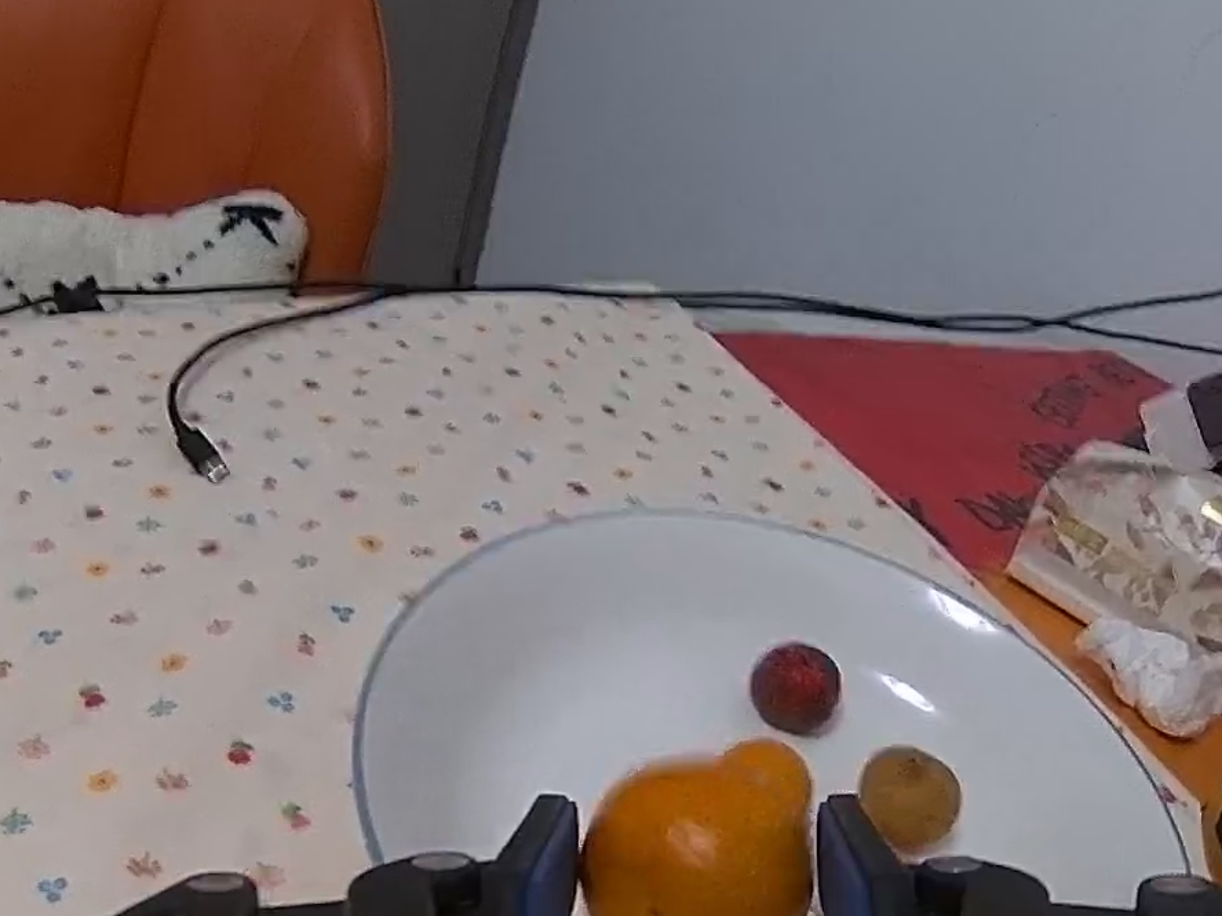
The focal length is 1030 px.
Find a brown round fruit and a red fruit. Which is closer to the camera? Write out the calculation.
Brown round fruit: pixel (909, 796), depth ≈ 25.3 cm
Red fruit: pixel (795, 678), depth ≈ 28.4 cm
Comparison: 25.3 < 28.4
Closer: brown round fruit
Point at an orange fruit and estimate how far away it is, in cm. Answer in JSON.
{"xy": [696, 871], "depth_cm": 13.7}
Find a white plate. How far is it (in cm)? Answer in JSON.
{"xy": [573, 653], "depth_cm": 27.6}
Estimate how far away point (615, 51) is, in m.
1.40
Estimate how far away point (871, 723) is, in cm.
29.7
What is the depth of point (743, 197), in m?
1.22
